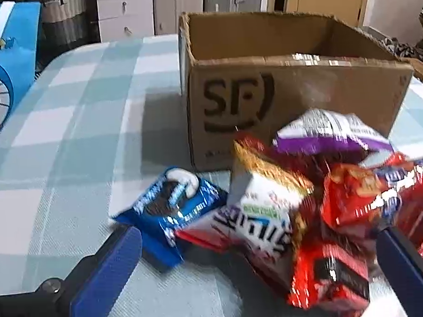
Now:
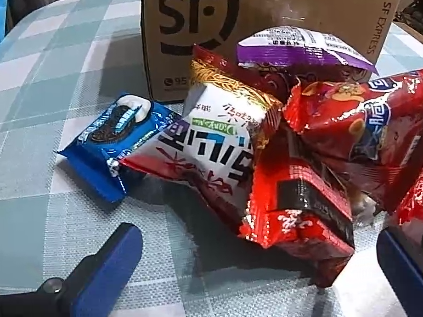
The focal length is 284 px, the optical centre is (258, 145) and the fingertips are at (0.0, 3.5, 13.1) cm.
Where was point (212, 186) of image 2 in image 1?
[258, 257]
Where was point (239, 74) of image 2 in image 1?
[276, 158]
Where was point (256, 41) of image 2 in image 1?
[292, 133]
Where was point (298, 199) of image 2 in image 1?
[329, 272]
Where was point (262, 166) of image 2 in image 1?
[303, 248]
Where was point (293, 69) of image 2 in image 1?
[322, 153]
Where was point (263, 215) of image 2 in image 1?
[303, 285]
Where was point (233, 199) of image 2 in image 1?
[275, 267]
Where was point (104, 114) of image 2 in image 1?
[154, 185]
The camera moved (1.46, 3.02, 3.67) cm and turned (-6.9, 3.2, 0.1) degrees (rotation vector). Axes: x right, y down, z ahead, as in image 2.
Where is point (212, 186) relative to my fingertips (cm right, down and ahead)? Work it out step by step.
Same point in image 1: (258, 257)
Lens distortion: too large to triangulate
Depth ≈ 14.6 cm
Right of the camera = (x - centre x) * depth / focal length = (212 - 258) * 14.6 / 284 = -2.4 cm
Down from the camera = (y - centre y) * depth / focal length = (186 - 145) * 14.6 / 284 = 2.1 cm
Offset = (right, down, depth) - fingertips = (-2.4, 2.1, 14.6) - (0.0, 3.5, 13.1) = (-2.4, -1.4, 1.5) cm
If I closed now, would that point be between the fingertips? no
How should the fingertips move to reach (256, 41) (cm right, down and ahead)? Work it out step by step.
Same point in image 1: (292, 133)
Lens distortion: too large to triangulate
Depth ≈ 17.0 cm
Right of the camera ≈ -0.1 cm
Down from the camera ≈ -6.6 cm
Offset = (right, down, depth) - fingertips = (-0.1, -6.6, 17.0) - (0.0, 3.5, 13.1) = (-0.1, -10.1, 3.9) cm
If I closed now, would that point be between the fingertips? no
